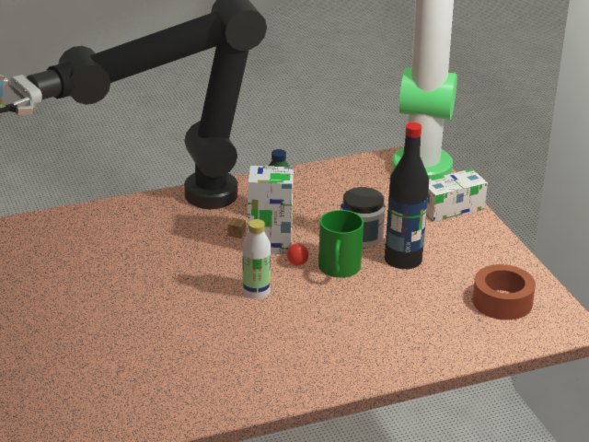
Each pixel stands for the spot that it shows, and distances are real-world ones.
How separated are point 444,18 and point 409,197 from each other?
0.399 metres

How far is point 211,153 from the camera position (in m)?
2.793

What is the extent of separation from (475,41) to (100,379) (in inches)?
137.84

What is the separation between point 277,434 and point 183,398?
3.965 ft

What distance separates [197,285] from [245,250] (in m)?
0.142

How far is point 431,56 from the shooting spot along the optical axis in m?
2.801

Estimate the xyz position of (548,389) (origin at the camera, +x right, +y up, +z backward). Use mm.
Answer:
(655, -435, -3508)

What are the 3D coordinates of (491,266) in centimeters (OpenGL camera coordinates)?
(38.0, -8.8, -262.0)

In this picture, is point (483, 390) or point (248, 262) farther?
point (483, 390)

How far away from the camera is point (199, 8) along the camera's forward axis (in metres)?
5.481

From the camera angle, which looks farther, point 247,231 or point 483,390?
point 483,390

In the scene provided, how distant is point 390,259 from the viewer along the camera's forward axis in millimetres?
2691

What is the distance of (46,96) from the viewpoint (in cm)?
267.2

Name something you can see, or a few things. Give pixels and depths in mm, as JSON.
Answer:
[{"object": "bottle", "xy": [407, 205], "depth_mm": 2610}, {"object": "ball", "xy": [297, 254], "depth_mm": 2664}]

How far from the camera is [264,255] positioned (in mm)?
2547

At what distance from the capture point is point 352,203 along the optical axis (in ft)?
8.878

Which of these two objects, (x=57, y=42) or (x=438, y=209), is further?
(x=57, y=42)

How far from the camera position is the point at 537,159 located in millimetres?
4753
